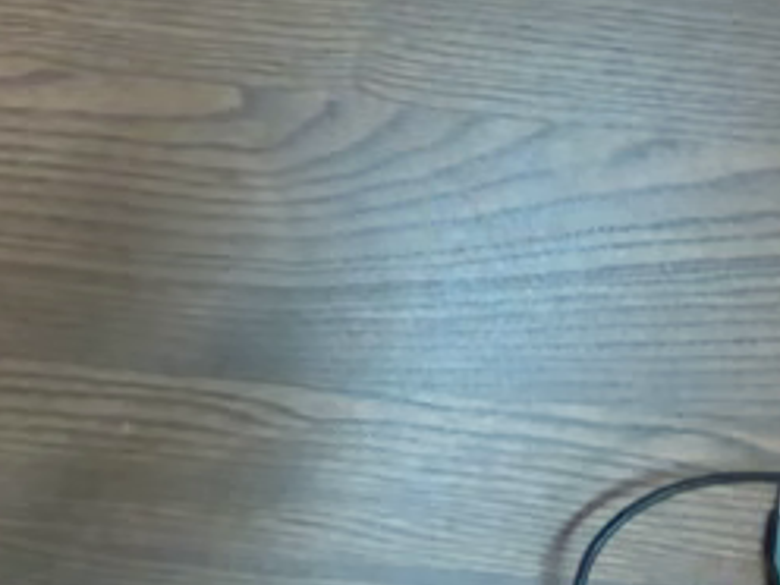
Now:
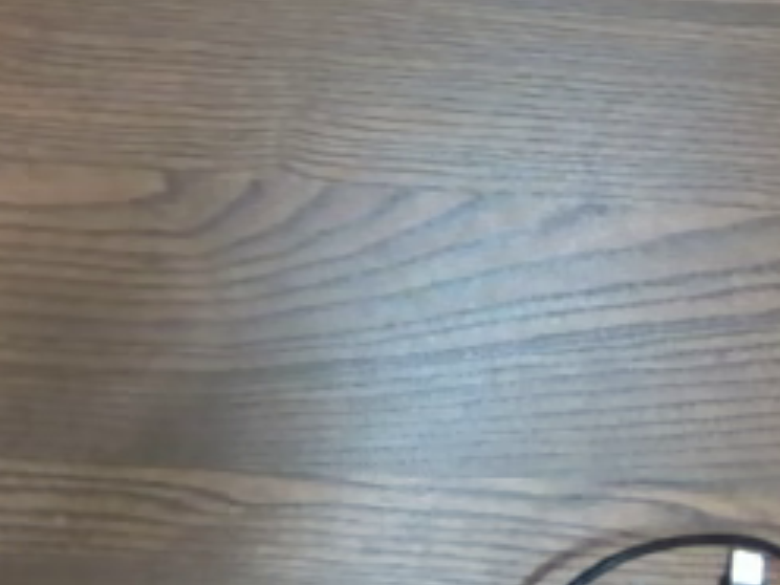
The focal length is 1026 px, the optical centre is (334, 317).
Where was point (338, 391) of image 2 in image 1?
[405, 312]
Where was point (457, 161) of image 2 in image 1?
[532, 91]
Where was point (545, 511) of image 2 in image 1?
[603, 439]
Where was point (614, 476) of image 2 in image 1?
[673, 408]
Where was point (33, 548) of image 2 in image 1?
[100, 453]
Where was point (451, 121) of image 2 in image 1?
[528, 50]
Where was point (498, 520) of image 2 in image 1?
[557, 446]
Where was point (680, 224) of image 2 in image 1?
[750, 163]
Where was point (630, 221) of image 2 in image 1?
[701, 158]
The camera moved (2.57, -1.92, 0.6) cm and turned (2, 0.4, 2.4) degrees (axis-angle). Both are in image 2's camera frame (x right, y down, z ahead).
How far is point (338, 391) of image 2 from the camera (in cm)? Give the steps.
Same point in image 1: (405, 312)
Lens distortion: small
Corrected for the turn = (405, 312) rotated by (-2, -0.4, -2.4) degrees = (398, 345)
Parallax in x = 398 - 338 = 60 px
Pixels from centre = 398 - 334 = 64 px
Depth = (focal length * move right - pixels from centre * move ahead) / parallax = (1026 * 2.57 - 64 * 0.6) / 60 = (2636.82 - 38.4) / 60 = 2598.42 / 60 = 43.3 cm
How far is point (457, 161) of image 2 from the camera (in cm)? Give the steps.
Same point in image 1: (532, 91)
Lens distortion: small
Corrected for the turn = (532, 91) rotated by (-2, -0.4, -2.4) degrees = (514, 121)
Parallax in x = 514 - 457 = 57 px
Pixels from centre = 514 - 334 = 180 px
Depth = (focal length * move right - pixels from centre * move ahead) / parallax = (1026 * 2.57 - 180 * 0.6) / 57 = (2636.82 - 108) / 57 = 2528.82 / 57 = 44.4 cm
